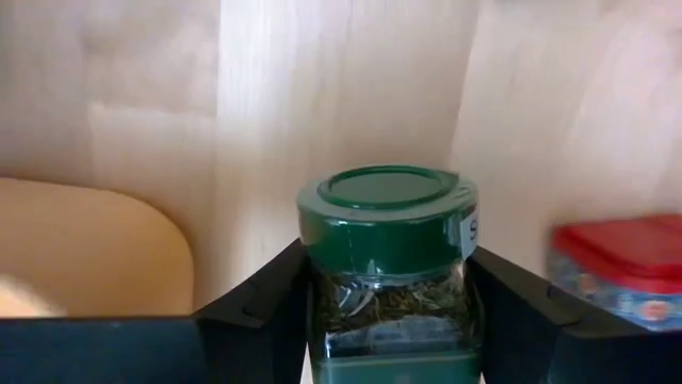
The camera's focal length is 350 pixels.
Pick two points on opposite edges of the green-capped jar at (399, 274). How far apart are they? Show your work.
Actual size ~ 3.4 cm
Opposite edges: (314, 277), (462, 273)
Size in the image = sqrt((462 - 314)**2 + (277 - 273)**2) = 148 px
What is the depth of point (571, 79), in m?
0.143
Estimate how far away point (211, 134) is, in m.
0.140
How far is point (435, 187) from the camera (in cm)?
8.4
